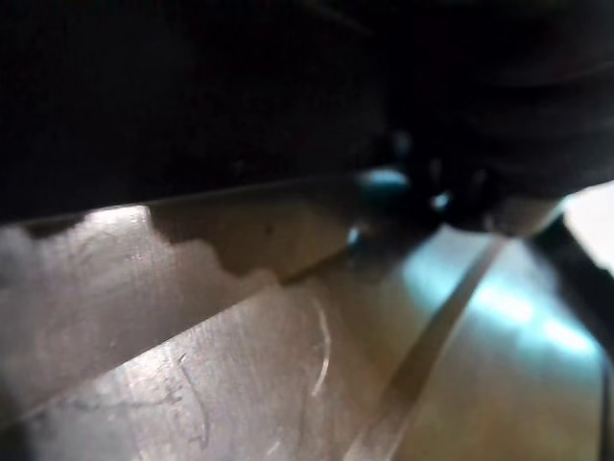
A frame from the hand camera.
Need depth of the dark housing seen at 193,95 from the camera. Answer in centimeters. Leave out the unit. 5.1
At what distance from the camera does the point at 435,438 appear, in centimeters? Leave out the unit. 6.5
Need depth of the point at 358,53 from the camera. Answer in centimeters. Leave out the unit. 6.9
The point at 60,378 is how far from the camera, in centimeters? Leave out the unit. 3.4
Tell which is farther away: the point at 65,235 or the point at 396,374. point at 396,374
